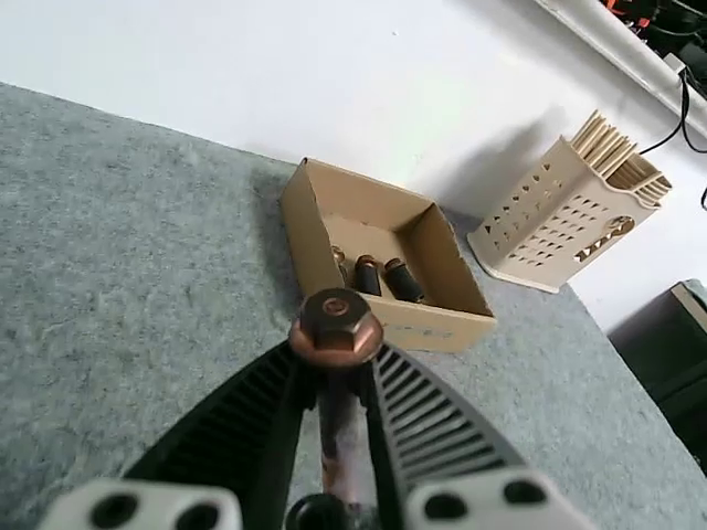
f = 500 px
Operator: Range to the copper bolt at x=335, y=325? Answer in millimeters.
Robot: ~113 millimeters
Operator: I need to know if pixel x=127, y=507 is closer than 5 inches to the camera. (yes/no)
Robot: yes
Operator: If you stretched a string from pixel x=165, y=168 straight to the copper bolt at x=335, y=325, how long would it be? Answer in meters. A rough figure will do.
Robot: ~0.32 meters
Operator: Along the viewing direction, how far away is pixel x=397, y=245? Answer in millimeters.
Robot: ~504 millimeters
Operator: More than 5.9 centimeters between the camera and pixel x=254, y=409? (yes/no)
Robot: yes
